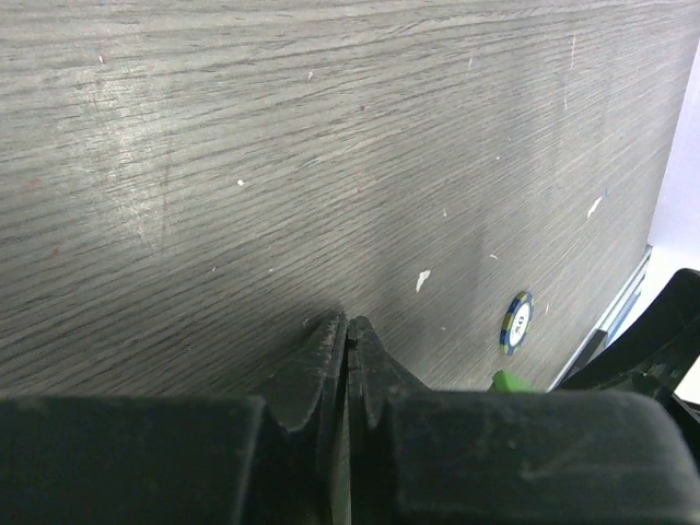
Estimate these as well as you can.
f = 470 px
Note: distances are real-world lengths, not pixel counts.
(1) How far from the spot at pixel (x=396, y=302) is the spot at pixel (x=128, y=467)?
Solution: I get 14.3cm.
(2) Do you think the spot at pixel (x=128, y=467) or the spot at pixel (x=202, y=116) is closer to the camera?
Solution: It's the spot at pixel (x=128, y=467).
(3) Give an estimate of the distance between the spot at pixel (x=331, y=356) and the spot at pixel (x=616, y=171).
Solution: 33.9cm
